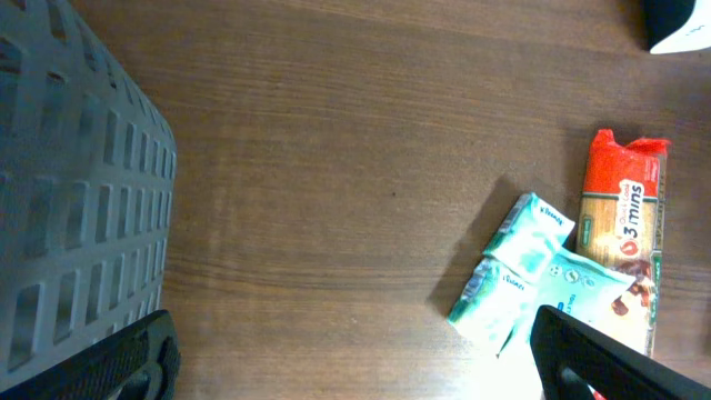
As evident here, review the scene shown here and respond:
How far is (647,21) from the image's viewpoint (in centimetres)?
41.1

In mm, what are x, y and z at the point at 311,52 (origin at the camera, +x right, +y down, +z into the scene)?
(-44, -143, 349)

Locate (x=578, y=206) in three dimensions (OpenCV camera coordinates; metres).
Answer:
(0.246, 0.006, 0.398)

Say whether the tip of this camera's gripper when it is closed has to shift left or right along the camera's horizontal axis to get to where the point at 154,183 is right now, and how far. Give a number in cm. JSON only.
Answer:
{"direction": "left", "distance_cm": 14.8}

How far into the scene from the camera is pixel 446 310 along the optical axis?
367 mm

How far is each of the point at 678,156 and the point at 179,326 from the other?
1.885ft

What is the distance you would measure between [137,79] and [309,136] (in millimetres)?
160

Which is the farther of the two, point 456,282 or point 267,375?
point 456,282

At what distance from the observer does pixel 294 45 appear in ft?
1.137

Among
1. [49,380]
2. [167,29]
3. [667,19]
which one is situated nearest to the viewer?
[49,380]

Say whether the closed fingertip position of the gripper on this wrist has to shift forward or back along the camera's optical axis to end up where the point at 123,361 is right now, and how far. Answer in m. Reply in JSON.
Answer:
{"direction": "back", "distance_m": 0.020}

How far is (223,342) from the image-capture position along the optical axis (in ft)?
1.079

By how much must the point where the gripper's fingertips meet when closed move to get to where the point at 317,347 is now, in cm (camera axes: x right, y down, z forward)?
(-3.7, 10.6, 24.8)

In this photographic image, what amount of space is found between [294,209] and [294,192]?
0.016 metres

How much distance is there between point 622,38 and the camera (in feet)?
1.353

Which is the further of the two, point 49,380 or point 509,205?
point 509,205

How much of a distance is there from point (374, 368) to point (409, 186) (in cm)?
18.3

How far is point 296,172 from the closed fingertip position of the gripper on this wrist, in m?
0.262

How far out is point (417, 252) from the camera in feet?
1.191

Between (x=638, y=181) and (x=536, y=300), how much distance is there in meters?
0.159

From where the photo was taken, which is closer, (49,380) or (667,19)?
(49,380)

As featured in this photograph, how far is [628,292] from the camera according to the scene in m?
0.358

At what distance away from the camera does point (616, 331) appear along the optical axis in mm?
357

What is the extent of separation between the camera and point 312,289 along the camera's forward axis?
1.128 feet

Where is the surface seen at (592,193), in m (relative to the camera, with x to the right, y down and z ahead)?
(0.249, -0.007, 0.379)

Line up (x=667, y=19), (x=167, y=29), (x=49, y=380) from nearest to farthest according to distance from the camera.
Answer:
(x=49, y=380) → (x=167, y=29) → (x=667, y=19)

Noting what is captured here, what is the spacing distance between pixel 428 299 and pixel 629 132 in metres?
0.304
